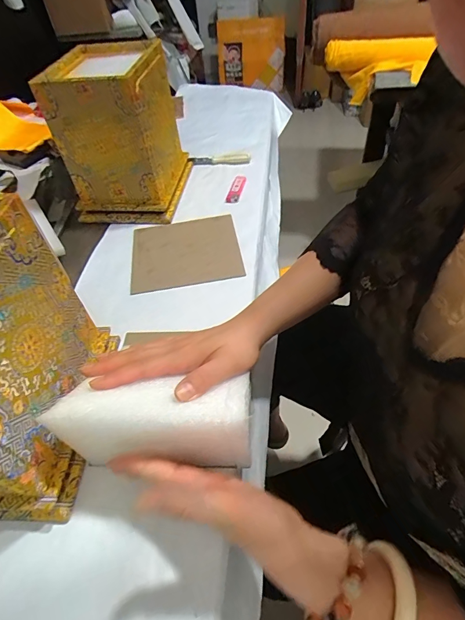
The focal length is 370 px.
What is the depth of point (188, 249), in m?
0.575
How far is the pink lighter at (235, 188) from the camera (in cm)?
67.8
